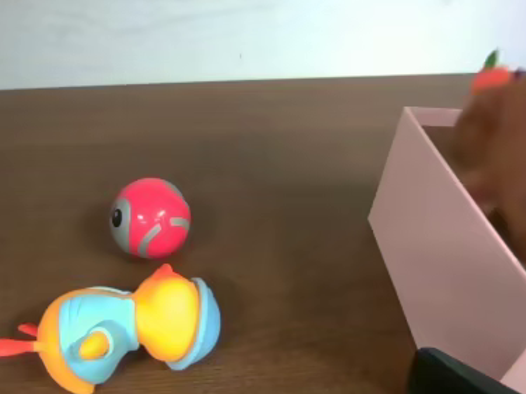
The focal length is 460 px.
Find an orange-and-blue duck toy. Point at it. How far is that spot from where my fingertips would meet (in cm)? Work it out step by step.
Where the fingertips would meet: at (191, 375), depth ~ 9.5 cm
Orange-and-blue duck toy: at (101, 320), depth ~ 23.7 cm
Ahead = object depth - fingertip depth = 23.7 - 9.5 = 14.2 cm
Right of the fingertips ~ -4.8 cm
Down from the fingertips ~ 2.1 cm
Total distance = sqrt(ahead**2 + right**2 + down**2) = sqrt(14.2**2 + (-4.8)**2 + 2.1**2) = 15.1 cm
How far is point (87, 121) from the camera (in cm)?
52.4
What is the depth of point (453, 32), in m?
0.617
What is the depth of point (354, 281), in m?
0.328
